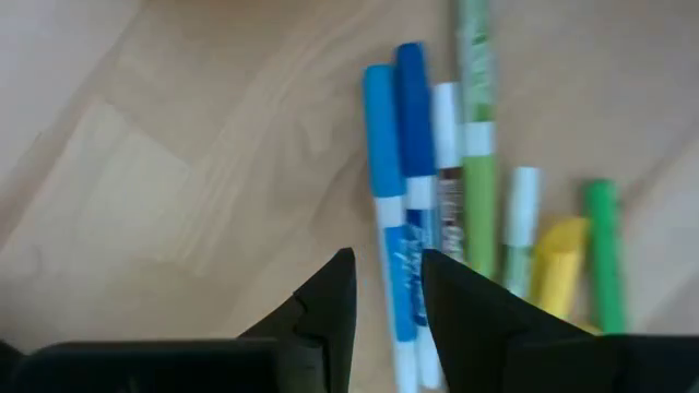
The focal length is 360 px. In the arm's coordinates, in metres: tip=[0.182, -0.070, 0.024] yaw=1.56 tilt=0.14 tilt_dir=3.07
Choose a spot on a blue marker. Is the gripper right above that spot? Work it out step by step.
Blue marker: pixel (381, 207)
Where the gripper would land: (376, 226)
Error right in the picture ~ 0.003 m
Error up in the picture ~ 0.008 m
Picture right, in the arm's axes = (cos(yaw), sin(yaw)) = (cos(1.56), sin(1.56)) = (0.011, 1.000)
Picture up, in the arm's axes = (-sin(yaw), cos(yaw)) = (-1.000, 0.011)
Move = error right * picture right + error up * picture up = 0.003 * (0.011, 1.000) + 0.008 * (-1.000, 0.011) = (-0.008, 0.003) m
New position = tip + move = (0.182, -0.070) + (-0.008, 0.003) = (0.174, -0.067) m
Distance to move = sqrt((-0.008)**2 + 0.003**2) = 0.009 m
Lined up (within 0.02 m)? 0.009 < 0.02, so yes
